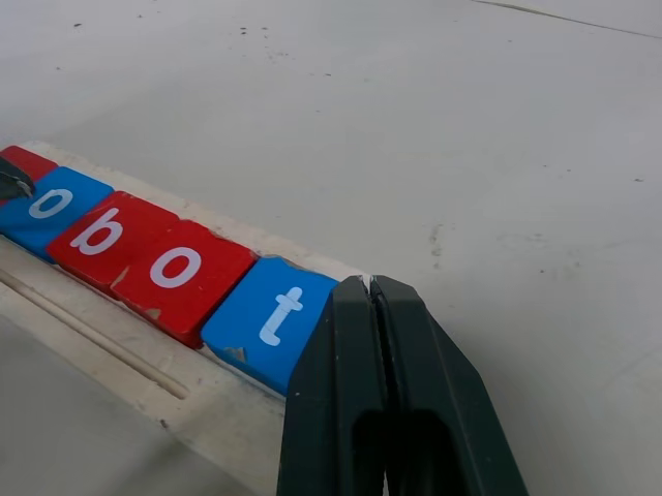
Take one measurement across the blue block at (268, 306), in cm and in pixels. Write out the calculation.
Actual size ≈ 3.0 cm
Endpoints: (240, 369), (288, 265)
Size in pixels = √((288 - 240)² + (369 - 265)²) = 115 px
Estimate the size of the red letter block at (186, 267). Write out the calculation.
Actual size ≈ 3.0 cm
Endpoints: (152, 321), (210, 232)
Size in pixels = √((210 - 152)² + (321 - 232)²) = 106 px
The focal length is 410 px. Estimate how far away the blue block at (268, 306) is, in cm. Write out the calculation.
Distance = focal length · actual size / size in pixels = 410 · 3.0 / 115 = 10.7 cm
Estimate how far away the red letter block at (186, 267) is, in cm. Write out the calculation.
Distance = focal length · actual size / size in pixels = 410 · 3.0 / 106 = 11.6 cm
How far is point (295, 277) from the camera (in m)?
0.108
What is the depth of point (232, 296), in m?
0.106
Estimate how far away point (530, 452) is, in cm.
8.2
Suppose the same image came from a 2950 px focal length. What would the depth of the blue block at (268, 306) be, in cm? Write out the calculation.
Distance = focal length · actual size / size in pixels = 2950 · 3.0 / 115 = 77.0 cm
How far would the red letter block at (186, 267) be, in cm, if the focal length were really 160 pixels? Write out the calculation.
Distance = focal length · actual size / size in pixels = 160 · 3.0 / 106 = 4.5 cm
